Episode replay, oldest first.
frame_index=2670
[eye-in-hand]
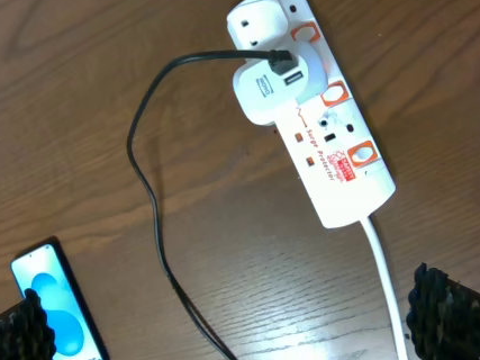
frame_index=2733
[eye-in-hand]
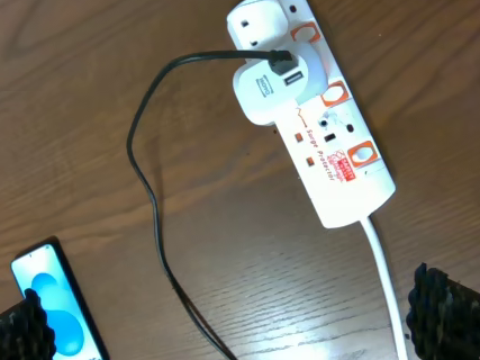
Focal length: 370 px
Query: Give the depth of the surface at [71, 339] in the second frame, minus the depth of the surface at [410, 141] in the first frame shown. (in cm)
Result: 9.0 centimeters
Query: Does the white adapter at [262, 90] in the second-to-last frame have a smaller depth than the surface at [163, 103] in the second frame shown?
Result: yes
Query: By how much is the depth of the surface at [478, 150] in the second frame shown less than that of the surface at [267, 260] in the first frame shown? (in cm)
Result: 4.7 centimeters
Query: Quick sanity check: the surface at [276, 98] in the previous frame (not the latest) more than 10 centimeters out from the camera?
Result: yes
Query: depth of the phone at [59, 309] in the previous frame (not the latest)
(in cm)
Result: ~40.4 centimeters
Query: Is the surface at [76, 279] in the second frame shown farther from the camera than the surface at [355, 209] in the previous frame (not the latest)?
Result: yes
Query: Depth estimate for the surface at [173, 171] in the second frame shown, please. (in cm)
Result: ~36.5 centimeters
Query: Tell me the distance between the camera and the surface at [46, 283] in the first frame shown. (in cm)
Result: ~40.5 centimeters
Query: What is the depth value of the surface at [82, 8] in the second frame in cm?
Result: ~37.5 centimeters
